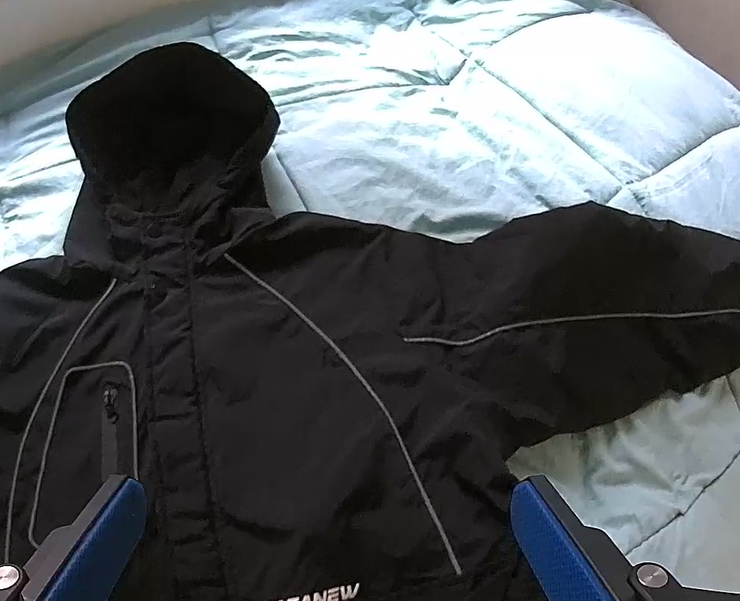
Prompt: Judging from the image, how far is the black jacket near (267, 405) from the spot at pixel (638, 429)?
Response: 352 mm.

Prompt: Is the teal duvet near (490, 85) in excess of 300 mm from the lens?
Response: Yes.

Prompt: At what distance from the camera does the black jacket near (267, 405) appear?
Response: 353 mm.

Prompt: distance from camera to the spot at pixel (638, 429)?
Response: 374 mm.

